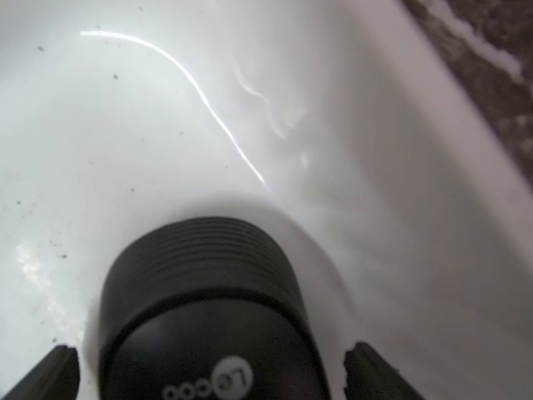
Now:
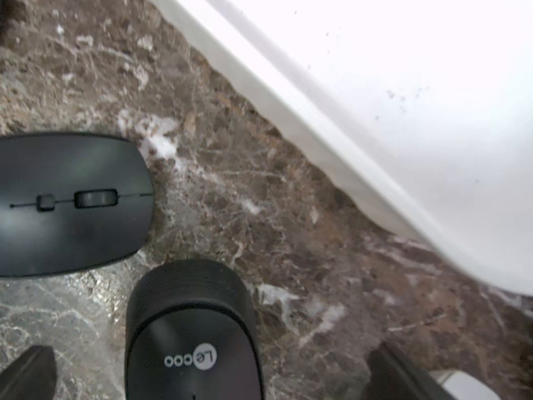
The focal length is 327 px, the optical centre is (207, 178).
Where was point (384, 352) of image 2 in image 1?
on the gripper
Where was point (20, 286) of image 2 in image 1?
out of view
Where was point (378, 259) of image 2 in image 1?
out of view
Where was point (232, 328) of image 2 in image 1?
moved
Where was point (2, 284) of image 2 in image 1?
out of view
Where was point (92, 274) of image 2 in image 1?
out of view
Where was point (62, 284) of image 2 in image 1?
out of view
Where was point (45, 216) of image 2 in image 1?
out of view
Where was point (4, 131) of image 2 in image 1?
out of view
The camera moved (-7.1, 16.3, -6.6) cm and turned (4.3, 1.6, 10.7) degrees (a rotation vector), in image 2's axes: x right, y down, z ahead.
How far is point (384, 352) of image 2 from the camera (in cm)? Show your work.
In image 1: it moves with the camera, so can't triangulate
Estimated depth ~ 8.8 cm
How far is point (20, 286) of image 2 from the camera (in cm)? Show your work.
In image 1: out of view, so can't triangulate
Estimated depth ~ 15.9 cm
